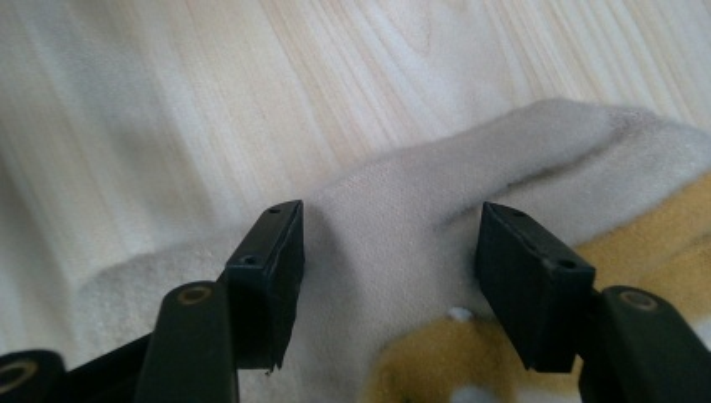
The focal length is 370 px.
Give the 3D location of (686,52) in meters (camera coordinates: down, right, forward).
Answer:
(-0.057, 0.127, 0.138)

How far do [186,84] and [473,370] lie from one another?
0.136 metres

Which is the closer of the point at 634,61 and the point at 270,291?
the point at 270,291

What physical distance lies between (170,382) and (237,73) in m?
0.114

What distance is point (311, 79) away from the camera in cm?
13.5

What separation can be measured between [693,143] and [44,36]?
0.752 feet

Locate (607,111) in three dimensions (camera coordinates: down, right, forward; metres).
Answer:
(-0.031, 0.087, 0.124)

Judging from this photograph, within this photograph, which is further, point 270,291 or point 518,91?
point 518,91

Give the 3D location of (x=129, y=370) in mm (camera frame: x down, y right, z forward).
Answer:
(29, -38, 62)

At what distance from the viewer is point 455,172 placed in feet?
0.370

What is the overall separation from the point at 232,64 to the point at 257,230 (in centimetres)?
7.9

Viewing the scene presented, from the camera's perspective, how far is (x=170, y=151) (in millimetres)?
131

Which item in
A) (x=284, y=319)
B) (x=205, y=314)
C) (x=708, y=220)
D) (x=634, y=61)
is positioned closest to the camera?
(x=205, y=314)

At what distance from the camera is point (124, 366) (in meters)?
0.062

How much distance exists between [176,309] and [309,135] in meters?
0.084

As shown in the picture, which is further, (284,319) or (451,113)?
(451,113)

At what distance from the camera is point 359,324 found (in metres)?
0.111

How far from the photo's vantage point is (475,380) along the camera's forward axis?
10.6 centimetres

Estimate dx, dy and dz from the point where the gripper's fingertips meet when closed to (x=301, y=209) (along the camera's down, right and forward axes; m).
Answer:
(-0.006, -0.024, -0.009)

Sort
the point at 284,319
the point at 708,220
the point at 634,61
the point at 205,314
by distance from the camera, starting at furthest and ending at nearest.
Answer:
the point at 634,61 → the point at 708,220 → the point at 284,319 → the point at 205,314

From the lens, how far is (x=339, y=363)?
112mm

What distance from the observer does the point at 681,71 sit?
0.138m

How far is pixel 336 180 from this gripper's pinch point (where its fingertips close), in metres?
0.025

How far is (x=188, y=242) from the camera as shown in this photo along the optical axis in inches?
5.07

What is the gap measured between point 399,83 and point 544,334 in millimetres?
97

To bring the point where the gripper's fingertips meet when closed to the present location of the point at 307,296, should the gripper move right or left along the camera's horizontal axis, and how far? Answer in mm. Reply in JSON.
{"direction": "left", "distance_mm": 23}

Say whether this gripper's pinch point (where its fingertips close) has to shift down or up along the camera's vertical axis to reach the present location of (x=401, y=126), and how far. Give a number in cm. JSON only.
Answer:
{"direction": "up", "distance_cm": 3.6}
